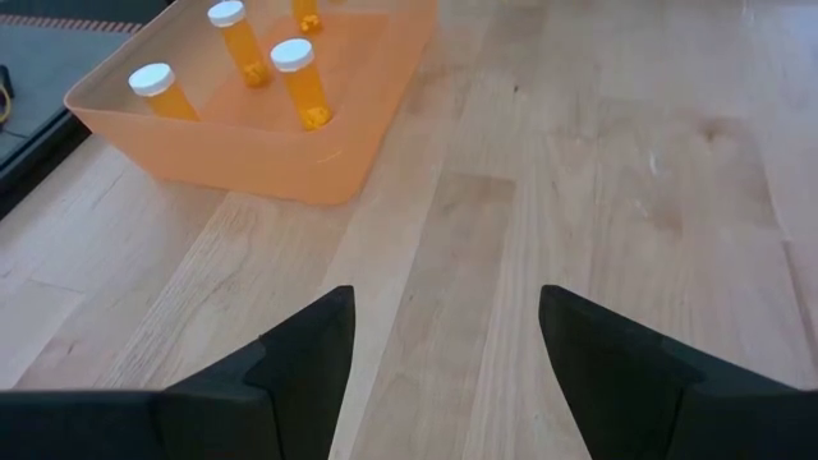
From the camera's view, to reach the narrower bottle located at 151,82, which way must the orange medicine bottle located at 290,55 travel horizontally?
Left.
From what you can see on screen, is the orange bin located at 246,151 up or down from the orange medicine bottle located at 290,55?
Down.
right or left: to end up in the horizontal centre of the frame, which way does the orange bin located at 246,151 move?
Right.
